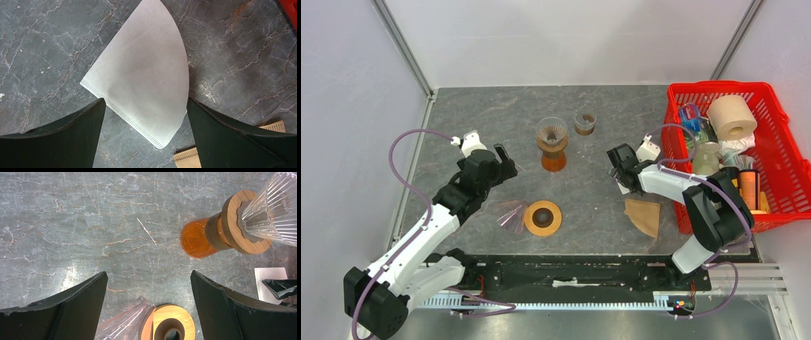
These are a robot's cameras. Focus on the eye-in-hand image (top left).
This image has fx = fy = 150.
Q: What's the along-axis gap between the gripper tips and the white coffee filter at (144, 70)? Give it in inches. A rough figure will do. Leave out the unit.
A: 1
